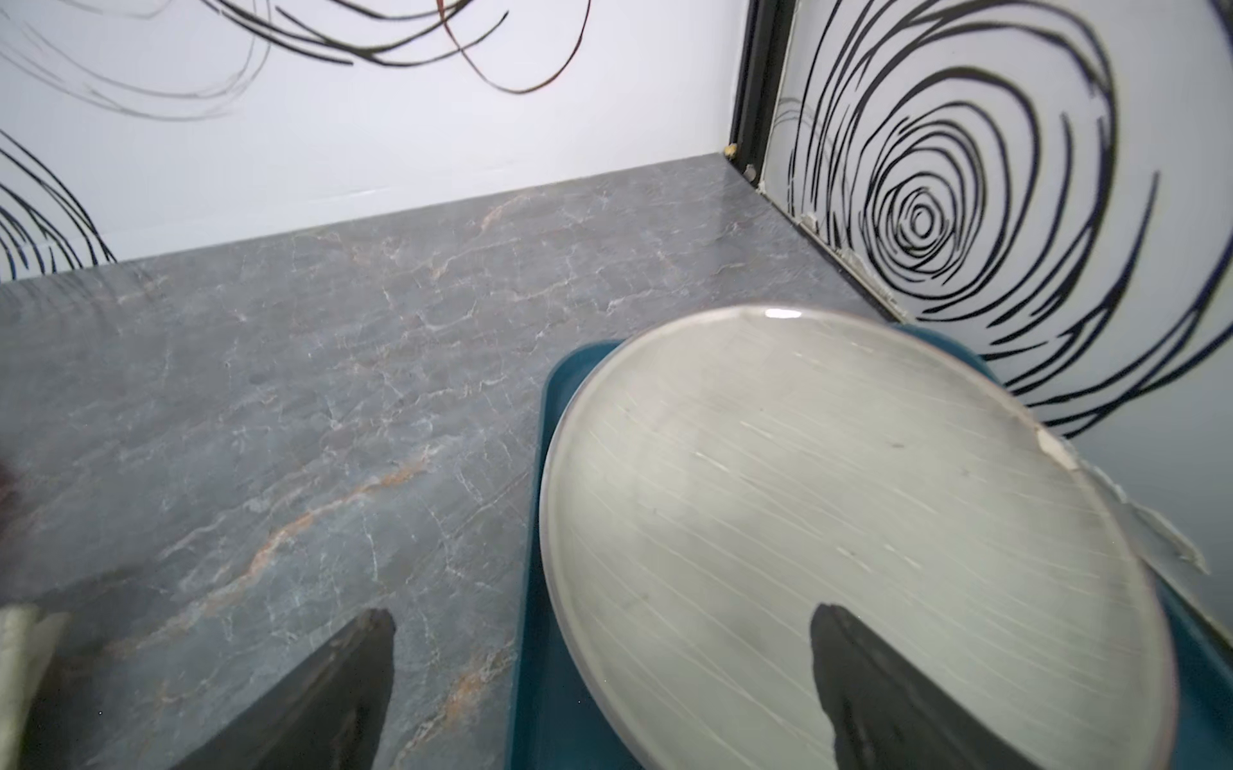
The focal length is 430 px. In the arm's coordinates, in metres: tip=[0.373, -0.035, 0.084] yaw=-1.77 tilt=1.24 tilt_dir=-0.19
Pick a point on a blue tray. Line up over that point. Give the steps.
Blue tray: at (559, 733)
Spot straight below the gripper: (613, 686)
Error right in the image ≈ -0.019 m
Error up in the image ≈ -0.008 m
Image right, in the arm's axes = (cos(yaw), sin(yaw)) = (cos(-1.77), sin(-1.77)) = (-0.198, -0.980)
Image up, in the arm's axes = (-sin(yaw), cos(yaw)) = (0.980, -0.198)
Move = error right * image right + error up * image up = -0.019 * (-0.198, -0.980) + (-0.008) * (0.980, -0.198) = (-0.004, 0.020) m
Goal = tip + move = (0.373, -0.035) + (-0.004, 0.020) = (0.369, -0.015) m
Distance to move = sqrt((-0.004)^2 + 0.020^2) = 0.02040 m
Lined up before the move (within 0.02 m)? 0.02040 >= 0.02, so no
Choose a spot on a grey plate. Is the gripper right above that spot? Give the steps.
Grey plate: at (785, 461)
Spot straight below the gripper: (613, 686)
Error right in the image ≈ 0.076 m
Error up in the image ≈ 0.082 m
Image right, in the arm's axes = (cos(yaw), sin(yaw)) = (cos(-1.77), sin(-1.77)) = (-0.198, -0.980)
Image up, in the arm's axes = (-sin(yaw), cos(yaw)) = (0.980, -0.198)
Move = error right * image right + error up * image up = 0.076 * (-0.198, -0.980) + 0.082 * (0.980, -0.198) = (0.065, -0.091) m
Goal = tip + move = (0.373, -0.035) + (0.065, -0.091) = (0.438, -0.126) m
Distance to move = sqrt(0.065^2 + (-0.091)^2) = 0.112 m
Lined up (within 0.02 m)? 0.112 >= 0.02, so no
